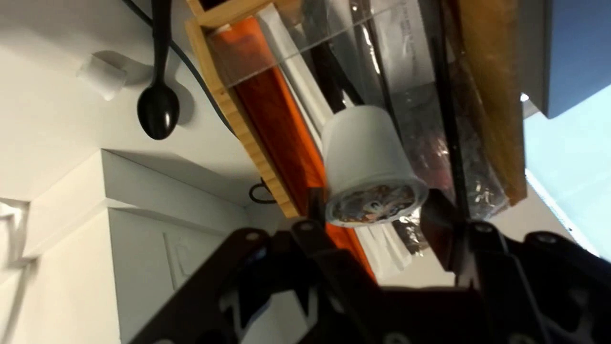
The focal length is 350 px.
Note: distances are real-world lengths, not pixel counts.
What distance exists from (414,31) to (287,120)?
0.096m

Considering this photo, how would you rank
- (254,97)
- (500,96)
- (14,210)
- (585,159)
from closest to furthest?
1. (254,97)
2. (500,96)
3. (14,210)
4. (585,159)

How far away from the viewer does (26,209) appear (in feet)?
1.989

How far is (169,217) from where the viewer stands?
63.7 cm

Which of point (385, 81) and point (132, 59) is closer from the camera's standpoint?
point (385, 81)

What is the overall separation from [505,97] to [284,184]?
152mm

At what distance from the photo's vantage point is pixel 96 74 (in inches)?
17.78

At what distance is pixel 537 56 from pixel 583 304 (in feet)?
0.762

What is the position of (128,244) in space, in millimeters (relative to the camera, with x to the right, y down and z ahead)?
(-272, 109, 532)

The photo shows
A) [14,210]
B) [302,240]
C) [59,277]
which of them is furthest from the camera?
[14,210]

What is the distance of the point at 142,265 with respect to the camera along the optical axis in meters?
0.531

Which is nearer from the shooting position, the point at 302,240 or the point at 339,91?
the point at 302,240

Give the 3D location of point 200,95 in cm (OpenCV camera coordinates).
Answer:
(-17.6, -12.7, 57.6)

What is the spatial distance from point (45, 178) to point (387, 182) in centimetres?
64.2

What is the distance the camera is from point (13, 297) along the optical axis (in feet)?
1.873

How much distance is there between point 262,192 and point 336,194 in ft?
2.401

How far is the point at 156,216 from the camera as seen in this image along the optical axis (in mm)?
616

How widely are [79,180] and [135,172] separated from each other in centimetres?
8.5

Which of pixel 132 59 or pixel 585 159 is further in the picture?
pixel 585 159

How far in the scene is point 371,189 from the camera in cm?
15.0

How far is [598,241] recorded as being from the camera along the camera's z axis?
2.350 ft

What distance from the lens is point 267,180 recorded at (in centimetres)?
20.5

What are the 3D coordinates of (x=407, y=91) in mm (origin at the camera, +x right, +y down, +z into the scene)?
(66, -54, 230)
